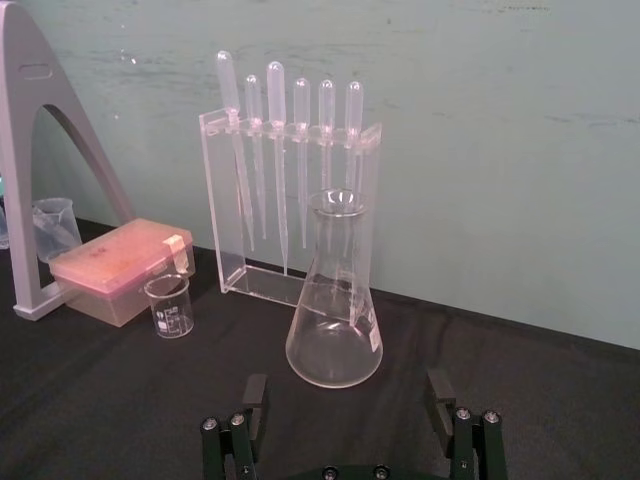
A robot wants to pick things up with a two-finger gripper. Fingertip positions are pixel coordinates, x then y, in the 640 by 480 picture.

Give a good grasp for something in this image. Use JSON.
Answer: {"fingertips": [[140, 319], [204, 302]]}

